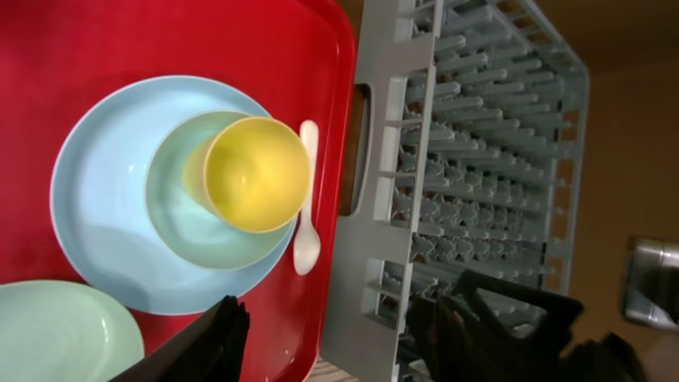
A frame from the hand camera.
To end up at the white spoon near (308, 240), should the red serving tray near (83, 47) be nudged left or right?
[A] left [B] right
B

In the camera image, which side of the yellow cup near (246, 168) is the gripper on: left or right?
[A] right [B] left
A

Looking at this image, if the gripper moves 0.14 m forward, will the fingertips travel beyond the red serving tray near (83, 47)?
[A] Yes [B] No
B

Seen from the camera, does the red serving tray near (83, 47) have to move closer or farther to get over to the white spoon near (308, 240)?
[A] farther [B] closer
A

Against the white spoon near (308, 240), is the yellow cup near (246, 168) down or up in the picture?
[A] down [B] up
B

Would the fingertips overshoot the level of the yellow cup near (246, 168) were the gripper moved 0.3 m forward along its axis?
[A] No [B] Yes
B

